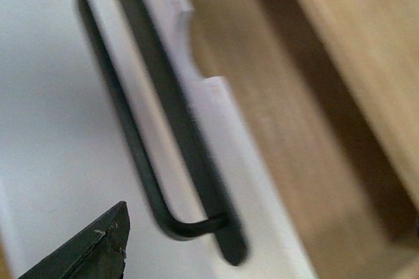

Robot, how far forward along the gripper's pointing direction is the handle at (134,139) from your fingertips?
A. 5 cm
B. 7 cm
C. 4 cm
B
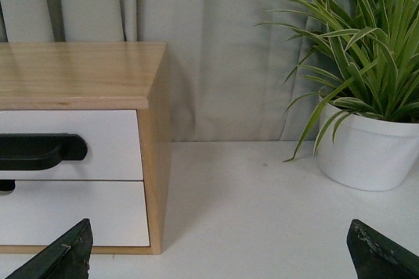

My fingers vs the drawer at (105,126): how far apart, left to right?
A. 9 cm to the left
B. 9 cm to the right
A
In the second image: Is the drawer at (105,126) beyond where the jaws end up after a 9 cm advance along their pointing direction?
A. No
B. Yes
B
